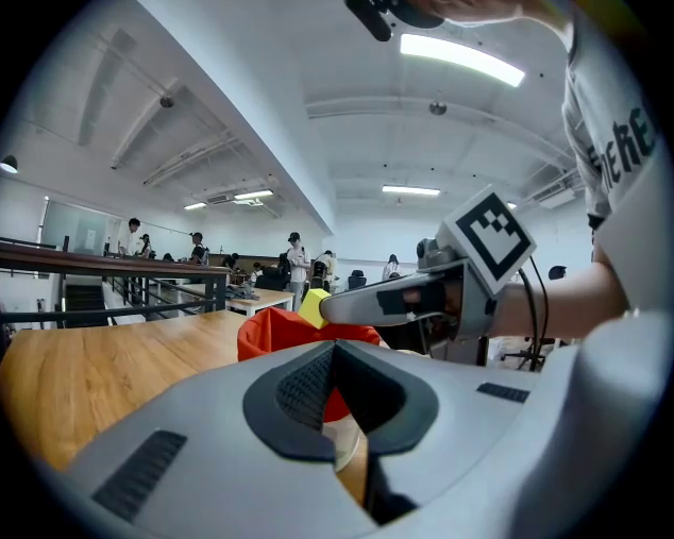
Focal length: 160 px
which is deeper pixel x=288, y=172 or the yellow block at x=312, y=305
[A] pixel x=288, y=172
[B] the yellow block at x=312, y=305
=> A
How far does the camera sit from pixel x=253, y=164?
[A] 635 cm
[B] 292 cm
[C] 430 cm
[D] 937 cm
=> B
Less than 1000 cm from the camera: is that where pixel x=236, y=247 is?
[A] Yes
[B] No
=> A
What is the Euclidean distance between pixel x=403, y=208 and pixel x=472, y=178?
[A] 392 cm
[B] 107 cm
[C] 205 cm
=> C
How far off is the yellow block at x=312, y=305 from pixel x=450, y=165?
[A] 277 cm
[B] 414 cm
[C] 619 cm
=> B
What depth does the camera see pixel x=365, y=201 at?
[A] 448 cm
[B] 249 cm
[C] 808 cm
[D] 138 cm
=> A
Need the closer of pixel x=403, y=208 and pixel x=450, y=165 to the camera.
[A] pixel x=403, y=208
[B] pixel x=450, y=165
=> B
